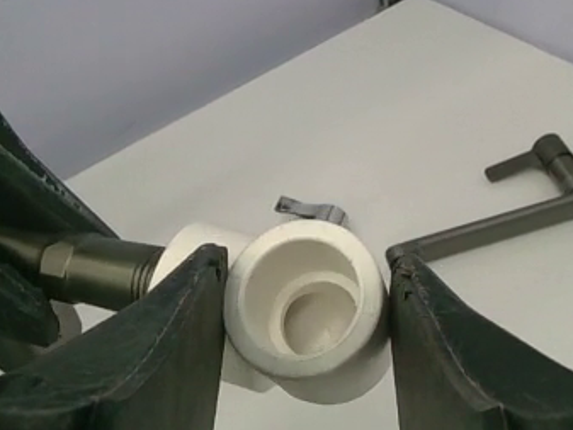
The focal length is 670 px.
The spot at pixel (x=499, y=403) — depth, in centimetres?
6.6

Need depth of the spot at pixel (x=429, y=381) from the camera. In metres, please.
0.088

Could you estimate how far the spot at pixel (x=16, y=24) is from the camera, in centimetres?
67.3

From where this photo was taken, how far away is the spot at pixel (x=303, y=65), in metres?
0.796

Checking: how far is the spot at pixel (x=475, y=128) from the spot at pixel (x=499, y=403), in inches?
24.9

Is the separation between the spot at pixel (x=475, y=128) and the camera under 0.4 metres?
no

